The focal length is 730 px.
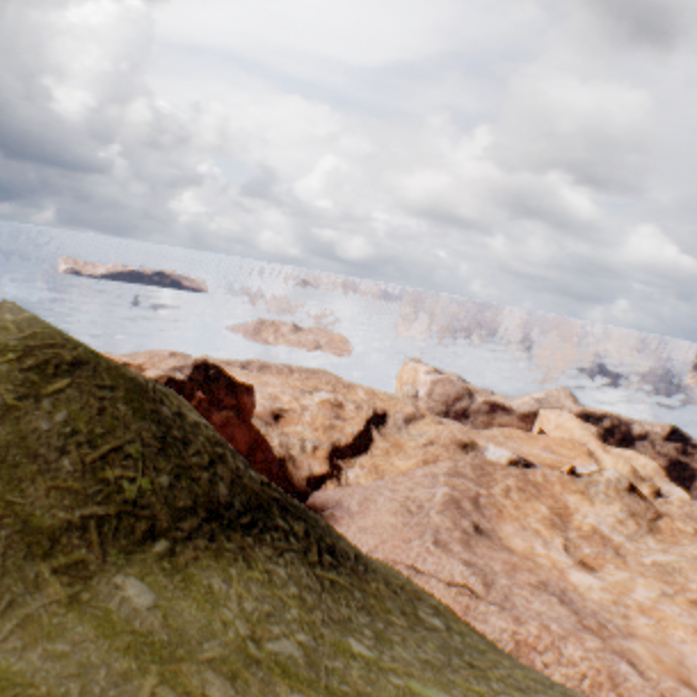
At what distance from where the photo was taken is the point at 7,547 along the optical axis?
18.1 metres

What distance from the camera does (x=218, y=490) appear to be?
82.4ft

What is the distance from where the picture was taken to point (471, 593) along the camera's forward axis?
36.6m

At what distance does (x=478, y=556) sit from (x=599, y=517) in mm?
18130

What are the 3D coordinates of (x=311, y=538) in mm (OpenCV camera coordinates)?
(-1396, 6555, 27836)

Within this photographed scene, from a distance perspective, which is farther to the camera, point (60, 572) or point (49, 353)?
point (49, 353)

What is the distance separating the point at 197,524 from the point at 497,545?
82.6 ft

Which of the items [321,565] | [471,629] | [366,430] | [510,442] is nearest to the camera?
[321,565]

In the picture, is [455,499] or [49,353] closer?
[49,353]

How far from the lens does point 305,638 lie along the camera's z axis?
21396 mm

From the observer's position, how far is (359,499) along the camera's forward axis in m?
52.0

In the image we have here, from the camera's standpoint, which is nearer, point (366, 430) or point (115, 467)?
point (115, 467)

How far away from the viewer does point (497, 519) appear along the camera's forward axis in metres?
48.5

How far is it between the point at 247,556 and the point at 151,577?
402 cm

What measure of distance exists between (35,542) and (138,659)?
12.9 ft

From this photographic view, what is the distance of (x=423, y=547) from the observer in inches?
1631

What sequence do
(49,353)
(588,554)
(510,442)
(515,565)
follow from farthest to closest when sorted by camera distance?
(510,442) → (588,554) → (515,565) → (49,353)

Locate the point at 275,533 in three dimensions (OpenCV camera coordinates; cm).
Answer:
(-252, 596, 2585)

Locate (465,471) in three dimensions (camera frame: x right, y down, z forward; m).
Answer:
(8.08, 8.33, 54.76)

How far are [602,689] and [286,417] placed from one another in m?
41.3

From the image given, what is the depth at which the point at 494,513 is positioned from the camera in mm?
49251

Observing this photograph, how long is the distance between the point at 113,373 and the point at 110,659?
10.9 metres

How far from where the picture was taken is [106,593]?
60.9ft
